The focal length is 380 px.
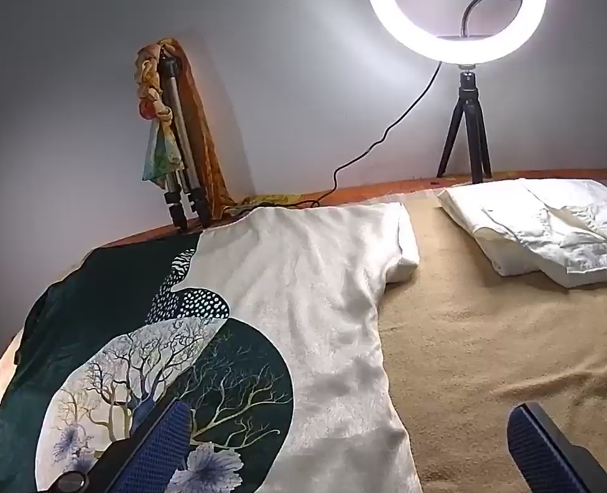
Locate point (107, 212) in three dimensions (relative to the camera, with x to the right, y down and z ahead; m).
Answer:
(-0.395, -0.077, 0.701)

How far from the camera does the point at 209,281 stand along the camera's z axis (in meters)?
0.472

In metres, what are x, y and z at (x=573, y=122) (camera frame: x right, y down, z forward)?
(0.510, -0.265, 0.587)

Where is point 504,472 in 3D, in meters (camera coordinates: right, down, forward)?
(0.125, 0.140, 0.187)

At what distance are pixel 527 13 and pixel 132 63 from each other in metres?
0.618

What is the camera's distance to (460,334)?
305 millimetres

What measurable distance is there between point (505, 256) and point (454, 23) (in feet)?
1.201

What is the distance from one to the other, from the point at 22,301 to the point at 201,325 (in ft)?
2.478

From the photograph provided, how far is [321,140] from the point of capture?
63.4cm

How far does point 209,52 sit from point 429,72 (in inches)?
13.99

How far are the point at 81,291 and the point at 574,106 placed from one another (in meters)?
0.919

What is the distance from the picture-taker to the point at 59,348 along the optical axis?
16.38 inches

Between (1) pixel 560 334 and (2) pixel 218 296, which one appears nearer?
(1) pixel 560 334

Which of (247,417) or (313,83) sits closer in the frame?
(247,417)

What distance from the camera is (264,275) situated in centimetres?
45.8

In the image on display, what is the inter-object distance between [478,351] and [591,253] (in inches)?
7.32

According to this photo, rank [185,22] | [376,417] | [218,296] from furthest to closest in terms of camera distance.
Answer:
[185,22] → [218,296] → [376,417]

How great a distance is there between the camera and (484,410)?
23.2cm

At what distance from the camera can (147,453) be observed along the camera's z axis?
0.082 meters

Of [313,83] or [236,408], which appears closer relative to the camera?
[236,408]

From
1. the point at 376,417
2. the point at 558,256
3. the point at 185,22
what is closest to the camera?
the point at 376,417

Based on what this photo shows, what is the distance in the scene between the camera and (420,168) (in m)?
0.647

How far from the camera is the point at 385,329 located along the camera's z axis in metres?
0.334
